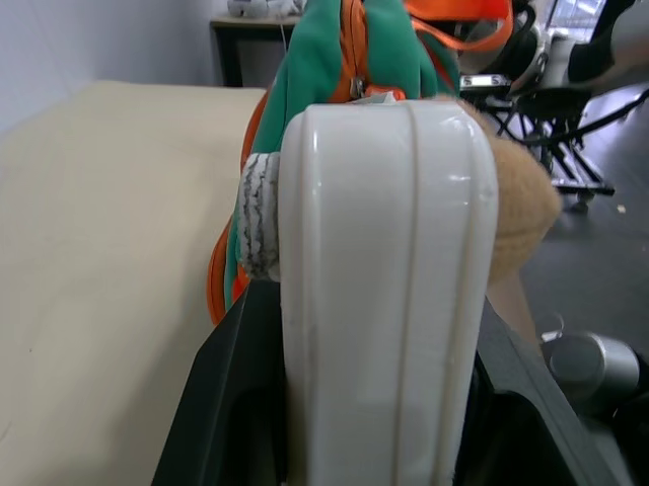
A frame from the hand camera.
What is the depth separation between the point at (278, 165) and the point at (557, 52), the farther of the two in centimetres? Approximately 29.6 centimeters
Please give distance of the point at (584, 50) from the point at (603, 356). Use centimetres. Approximately 28.9 centimeters
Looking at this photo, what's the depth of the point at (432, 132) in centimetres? Approximately 6.0 centimeters
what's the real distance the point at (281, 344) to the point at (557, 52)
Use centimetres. Approximately 41.7 centimeters
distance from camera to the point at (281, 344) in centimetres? Approximately 6.5 centimeters
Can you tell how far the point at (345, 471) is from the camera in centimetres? Approximately 6.1 centimeters
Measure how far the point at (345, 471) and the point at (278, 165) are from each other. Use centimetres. Approximately 4.9 centimeters
